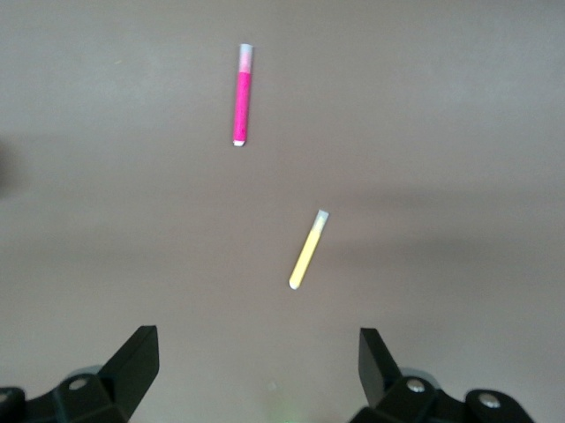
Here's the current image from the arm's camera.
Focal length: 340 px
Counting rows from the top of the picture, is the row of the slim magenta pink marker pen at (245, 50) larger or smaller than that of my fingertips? Smaller
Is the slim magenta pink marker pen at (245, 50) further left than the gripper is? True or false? True
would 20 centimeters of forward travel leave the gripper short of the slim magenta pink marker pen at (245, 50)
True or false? True
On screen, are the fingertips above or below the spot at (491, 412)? Above
